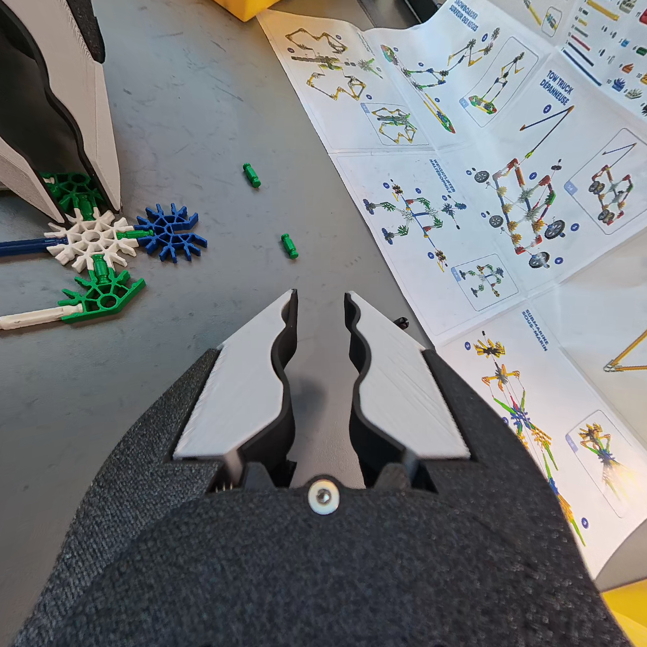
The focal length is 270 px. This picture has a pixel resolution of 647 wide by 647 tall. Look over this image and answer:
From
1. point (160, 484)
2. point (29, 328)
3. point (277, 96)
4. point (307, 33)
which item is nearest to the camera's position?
point (160, 484)

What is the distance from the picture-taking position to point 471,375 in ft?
0.70

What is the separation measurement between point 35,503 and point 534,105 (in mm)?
465

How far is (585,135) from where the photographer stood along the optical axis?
23.8 cm

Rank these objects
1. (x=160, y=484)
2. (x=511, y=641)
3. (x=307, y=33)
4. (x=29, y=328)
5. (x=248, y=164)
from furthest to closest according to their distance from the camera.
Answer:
(x=307, y=33) → (x=248, y=164) → (x=29, y=328) → (x=160, y=484) → (x=511, y=641)

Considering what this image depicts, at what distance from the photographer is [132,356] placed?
0.14m

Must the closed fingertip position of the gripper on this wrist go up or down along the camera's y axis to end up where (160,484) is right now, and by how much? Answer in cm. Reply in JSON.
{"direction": "down", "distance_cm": 4.8}

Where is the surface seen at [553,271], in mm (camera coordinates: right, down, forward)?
(228, -51, 269)

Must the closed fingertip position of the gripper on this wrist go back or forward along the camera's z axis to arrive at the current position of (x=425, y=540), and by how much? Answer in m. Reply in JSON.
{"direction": "back", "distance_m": 0.106}

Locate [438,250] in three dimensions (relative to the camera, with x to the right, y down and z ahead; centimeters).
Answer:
(10.5, -6.7, 24.8)

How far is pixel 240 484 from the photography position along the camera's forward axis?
65 mm

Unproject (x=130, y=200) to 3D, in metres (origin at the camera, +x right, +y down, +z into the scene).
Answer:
(-0.115, -0.073, 0.162)

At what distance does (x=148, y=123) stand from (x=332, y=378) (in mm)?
211

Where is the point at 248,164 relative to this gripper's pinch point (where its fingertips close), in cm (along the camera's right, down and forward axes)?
(-5.4, -10.0, 4.3)

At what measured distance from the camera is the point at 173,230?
164 mm

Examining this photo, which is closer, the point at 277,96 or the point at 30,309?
the point at 30,309

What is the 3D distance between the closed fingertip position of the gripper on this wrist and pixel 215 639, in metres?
0.13

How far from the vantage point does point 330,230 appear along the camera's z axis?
21.0cm

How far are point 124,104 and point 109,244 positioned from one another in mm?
112

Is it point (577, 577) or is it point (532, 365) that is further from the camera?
point (532, 365)

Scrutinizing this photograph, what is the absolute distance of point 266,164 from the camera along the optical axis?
0.687 feet

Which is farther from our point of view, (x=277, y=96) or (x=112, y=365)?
(x=277, y=96)

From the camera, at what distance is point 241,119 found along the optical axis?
0.21 metres

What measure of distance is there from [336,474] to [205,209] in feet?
0.60

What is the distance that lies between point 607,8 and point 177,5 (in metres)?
0.34

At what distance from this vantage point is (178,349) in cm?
14.4

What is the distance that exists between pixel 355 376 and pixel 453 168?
0.27 meters
